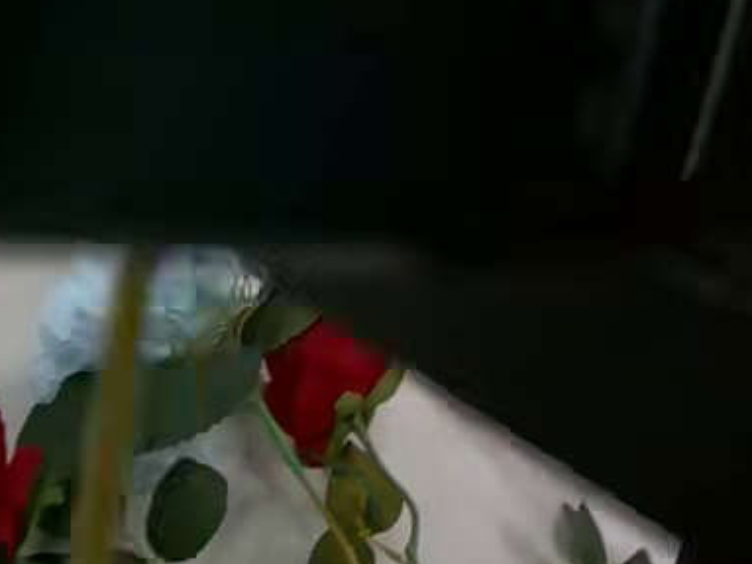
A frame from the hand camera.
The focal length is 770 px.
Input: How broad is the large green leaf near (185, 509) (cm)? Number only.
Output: 3.1
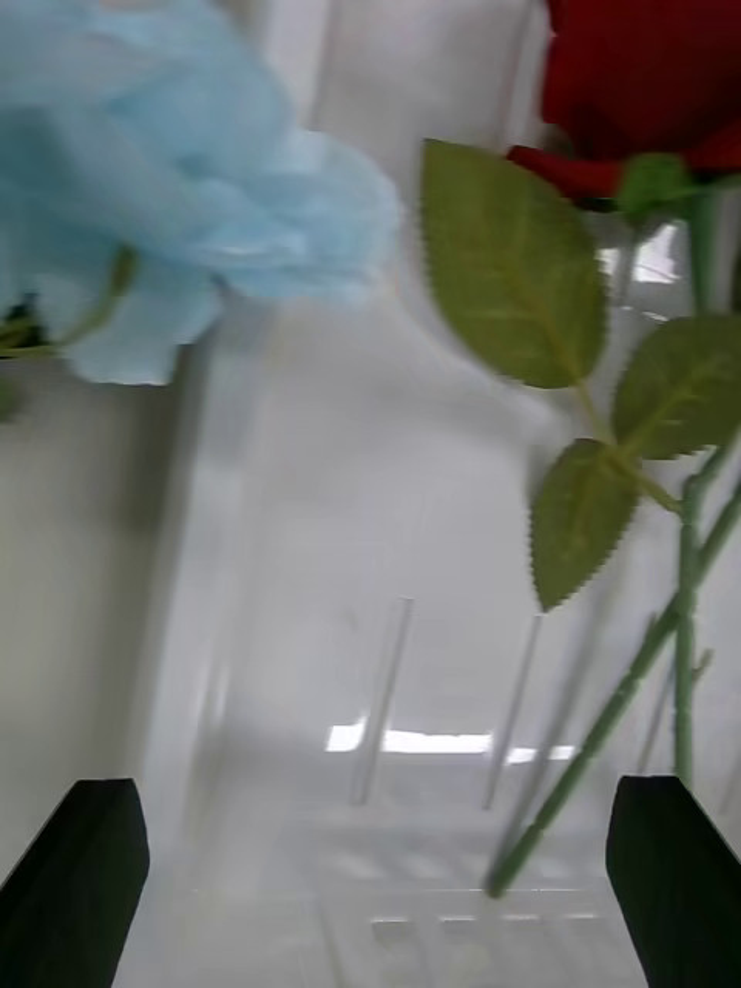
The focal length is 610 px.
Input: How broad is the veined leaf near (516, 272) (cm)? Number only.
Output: 5.3
